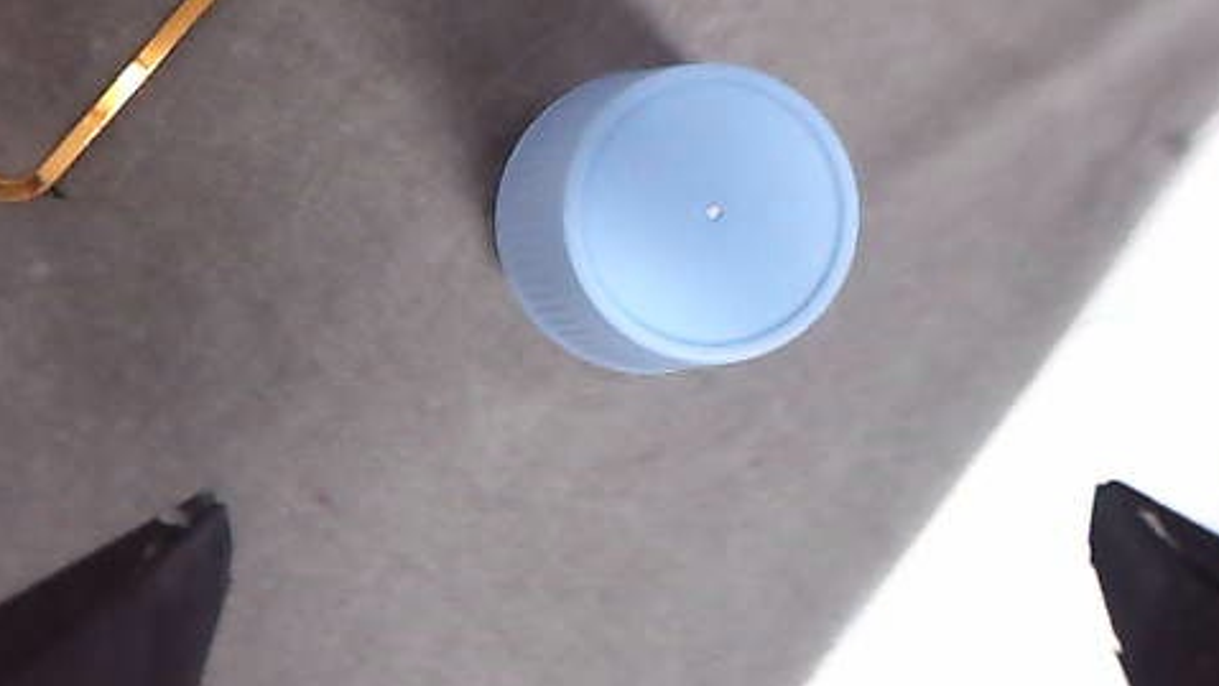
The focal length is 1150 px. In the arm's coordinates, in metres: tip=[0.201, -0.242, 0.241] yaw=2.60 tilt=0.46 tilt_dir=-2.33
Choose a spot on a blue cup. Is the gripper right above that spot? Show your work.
Blue cup: at (677, 202)
Going straight down, the gripper lands at: (590, 408)
Offset right in the image ~ 0.010 m
Offset up in the image ~ 0.045 m
Image right, in the arm's axes = (cos(yaw), sin(yaw)) = (cos(2.60), sin(2.60)) = (-0.857, 0.516)
Image up, in the arm's axes = (-sin(yaw), cos(yaw)) = (-0.516, -0.857)
Move = offset right * image right + offset up * image up = 0.010 * (-0.857, 0.516) + 0.045 * (-0.516, -0.857) = (-0.032, -0.033) m
Target = tip + move = (0.201, -0.242) + (-0.032, -0.033) = (0.169, -0.275) m
Distance to move = sqrt((-0.032)**2 + (-0.033)**2) = 0.046 m
Lined up (within 0.02 m)? 0.046 >= 0.02, so no
